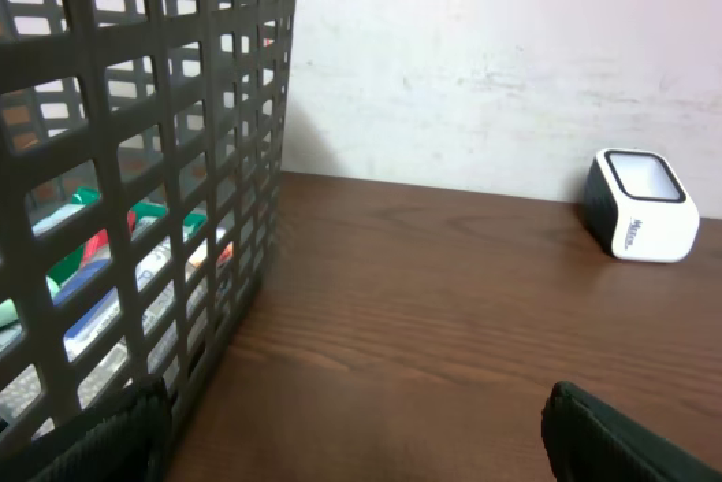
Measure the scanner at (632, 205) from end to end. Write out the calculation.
Physical size ≈ 12.7 cm
Edges: (579, 201), (697, 210)
Size in the image = sqrt((697 - 579)^2 + (210 - 201)^2) = 118 px
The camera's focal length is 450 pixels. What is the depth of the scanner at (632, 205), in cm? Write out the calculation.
Distance from the camera = focal length * physical size / size in the image = 450 * 12.7 / 118 = 48.4 cm
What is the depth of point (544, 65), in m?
0.521
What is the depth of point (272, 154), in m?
0.329
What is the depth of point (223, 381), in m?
0.306
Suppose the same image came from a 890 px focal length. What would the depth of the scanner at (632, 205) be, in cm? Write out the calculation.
Distance from the camera = focal length * physical size / size in the image = 890 * 12.7 / 118 = 95.8 cm
